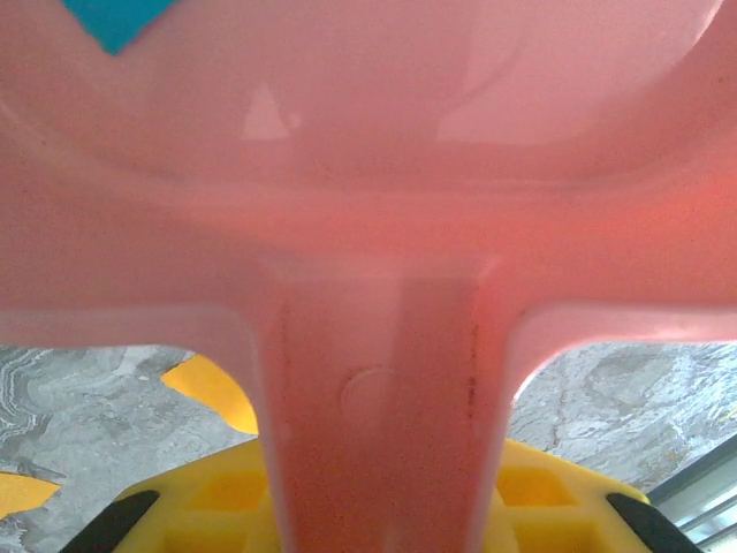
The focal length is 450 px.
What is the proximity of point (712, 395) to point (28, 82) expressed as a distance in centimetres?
21.3

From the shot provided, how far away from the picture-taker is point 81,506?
0.186 meters

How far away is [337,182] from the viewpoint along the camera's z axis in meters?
0.067

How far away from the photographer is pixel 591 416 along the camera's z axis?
167mm

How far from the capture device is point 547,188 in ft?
0.216

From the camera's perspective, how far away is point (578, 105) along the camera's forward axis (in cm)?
6.8

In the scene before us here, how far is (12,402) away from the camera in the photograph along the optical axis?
0.140m

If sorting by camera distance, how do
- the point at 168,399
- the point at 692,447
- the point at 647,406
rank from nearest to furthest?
the point at 168,399
the point at 647,406
the point at 692,447

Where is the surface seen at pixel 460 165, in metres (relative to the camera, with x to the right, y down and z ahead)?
(0.013, -0.017, 0.069)

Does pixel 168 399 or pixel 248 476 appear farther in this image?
pixel 168 399

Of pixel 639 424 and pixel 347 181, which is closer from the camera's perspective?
pixel 347 181

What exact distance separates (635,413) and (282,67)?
17.1 centimetres

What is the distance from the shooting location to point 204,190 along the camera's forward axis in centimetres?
6.7

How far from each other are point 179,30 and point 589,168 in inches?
2.52

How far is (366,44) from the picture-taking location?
0.066m

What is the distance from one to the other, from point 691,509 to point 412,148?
269 millimetres

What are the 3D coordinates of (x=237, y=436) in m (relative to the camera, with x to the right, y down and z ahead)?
(-0.049, 0.057, 0.161)
